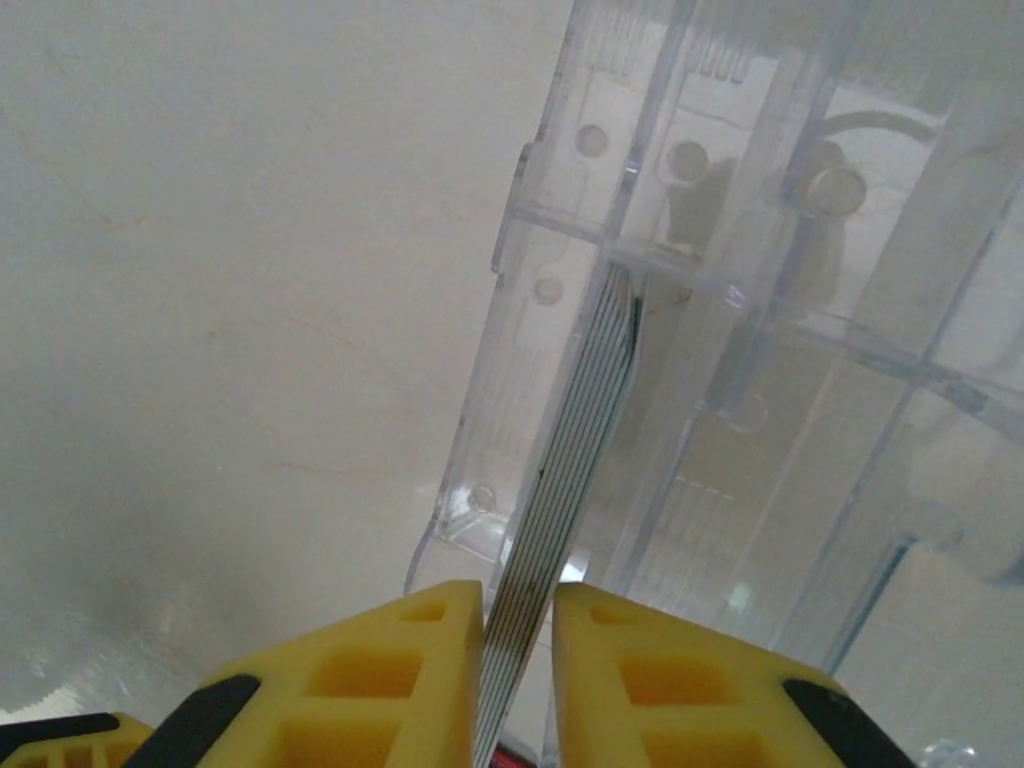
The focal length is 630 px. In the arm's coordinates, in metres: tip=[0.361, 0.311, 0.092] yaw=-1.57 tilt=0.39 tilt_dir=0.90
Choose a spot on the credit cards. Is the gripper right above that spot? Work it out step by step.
Credit cards: at (568, 464)
Where the gripper would land: (518, 608)
Error right in the image ≈ 0.008 m
Error up in the image ≈ 0.023 m
Image right, in the arm's axes = (cos(yaw), sin(yaw)) = (cos(-1.57), sin(-1.57)) = (0.001, -1.000)
Image up, in the arm's axes = (-sin(yaw), cos(yaw)) = (1.000, 0.001)
Move = error right × image right + error up × image up = 0.008 × (0.001, -1.000) + 0.023 × (1.000, 0.001) = (0.023, -0.008) m
Target = tip + move = (0.361, 0.311) + (0.023, -0.008) = (0.384, 0.303) m
Distance to move = √(0.023² + (-0.008)²) = 0.024 m
Lined up (within 0.02 m)? 0.024 ≥ 0.02, so no
